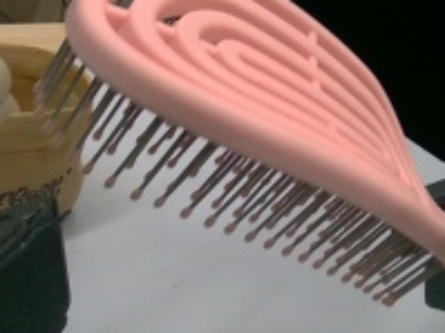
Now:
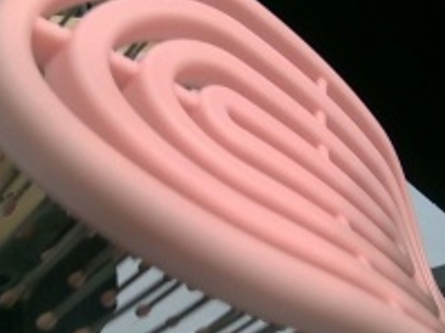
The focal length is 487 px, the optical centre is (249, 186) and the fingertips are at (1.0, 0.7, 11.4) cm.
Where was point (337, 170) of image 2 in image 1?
[328, 97]
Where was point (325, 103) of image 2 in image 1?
[315, 50]
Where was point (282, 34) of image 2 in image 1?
[278, 2]
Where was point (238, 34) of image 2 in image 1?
[242, 4]
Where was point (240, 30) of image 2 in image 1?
[244, 0]
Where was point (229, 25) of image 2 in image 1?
out of view
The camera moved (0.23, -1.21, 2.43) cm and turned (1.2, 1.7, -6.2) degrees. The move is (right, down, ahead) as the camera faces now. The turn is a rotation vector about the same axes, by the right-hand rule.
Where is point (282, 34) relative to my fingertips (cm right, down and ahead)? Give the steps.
Match in image 1: (278, 2)
Lens distortion: small
With the camera's turn undone = (278, 2) rotated by (-1.2, -1.7, 6.2) degrees = (282, 17)
Parallax in y = 17 − 34 = -17 px
Pixels from centre = 17 − 186 = -169 px
Depth = (focal length × move down − pixels from centre × move ahead) / parallax = (487 × (-1.21) − (-169) × 2.43) / (-17) = (-589.27 − (-410.67)) / (-17) = -178.6 / (-17) = 10.5 cm
Right of the camera = (x − centre x) × depth / focal length = (282 − 249) × 10.5 / 487 = 0.7 cm
Down from the camera = (y − centre y) × depth / focal length = (34 − 186) × 10.5 / 487 = -3.3 cm
From the fingertips = (right, down, depth) − fingertips = (0.7, -3.3, 10.5) − (1.0, 0.7, 11.4) = (-0.3, -4.0, -0.9) cm
Between the fingers? no
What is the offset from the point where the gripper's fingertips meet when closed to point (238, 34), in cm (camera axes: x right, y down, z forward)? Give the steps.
Match in image 1: (242, 4)
Lens distortion: small
With the camera's turn undone = (242, 4) rotated by (-1.2, -1.7, 6.2) degrees = (247, 15)
Parallax in y = 15 − 34 = -19 px
Pixels from centre = 15 − 186 = -171 px
Depth = (focal length × move down − pixels from centre × move ahead) / parallax = (487 × (-1.21) − (-171) × 2.43) / (-19) = (-589.27 − (-415.53)) / (-19) = -173.74 / (-19) = 9.1 cm
Right of the camera = (x − centre x) × depth / focal length = (238 − 249) × 9.1 / 487 = -0.2 cm
Down from the camera = (y − centre y) × depth / focal length = (34 − 186) × 9.1 / 487 = -2.8 cm
From the fingertips = (right, down, depth) − fingertips = (-0.2, -2.8, 9.1) − (1.0, 0.7, 11.4) = (-1.2, -3.5, -2.3) cm
Between the fingers? no
